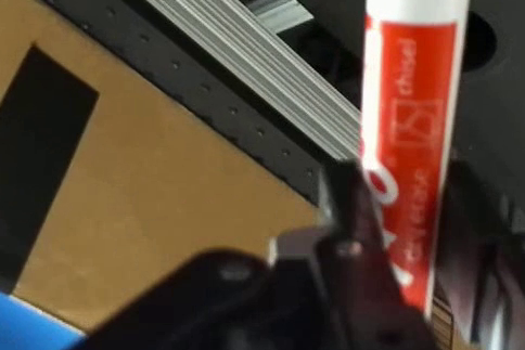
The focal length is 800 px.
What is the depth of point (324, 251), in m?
0.128
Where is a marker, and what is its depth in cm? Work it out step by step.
Pixel: (415, 60)
Opposite edges: (362, 110), (453, 122)
Apparent span = √((453 − 362)² + (122 − 110)²) = 92 px
Actual span ≈ 1.7 cm
Distance = focal length × actual span / apparent span = 800 × 1.7 / 92 = 14.8 cm
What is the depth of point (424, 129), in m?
0.145
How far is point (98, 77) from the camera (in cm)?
47.0
